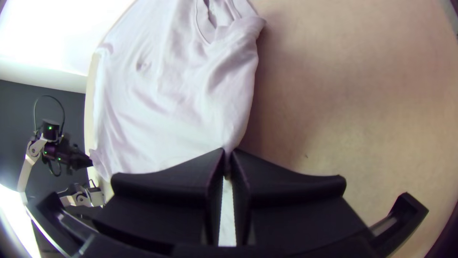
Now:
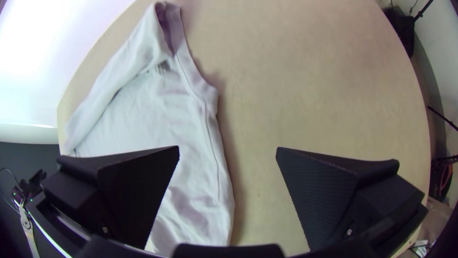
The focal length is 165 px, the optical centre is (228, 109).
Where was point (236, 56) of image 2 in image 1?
out of view
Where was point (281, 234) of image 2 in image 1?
hidden
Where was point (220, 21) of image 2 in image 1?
out of view
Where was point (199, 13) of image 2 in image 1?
out of view
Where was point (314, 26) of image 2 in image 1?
out of view
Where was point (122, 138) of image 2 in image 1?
[153, 72]
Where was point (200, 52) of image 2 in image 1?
out of view
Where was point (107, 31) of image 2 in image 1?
out of view
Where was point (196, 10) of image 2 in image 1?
out of view
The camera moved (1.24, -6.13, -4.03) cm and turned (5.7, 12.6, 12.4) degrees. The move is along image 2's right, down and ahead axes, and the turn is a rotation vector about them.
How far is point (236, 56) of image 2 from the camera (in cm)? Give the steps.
Match in image 1: out of view, so can't triangulate
Depth by eye ~ 20.4 cm
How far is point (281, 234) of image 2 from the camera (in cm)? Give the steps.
Match in image 1: hidden, so can't triangulate
Depth by eye ~ 16.2 cm
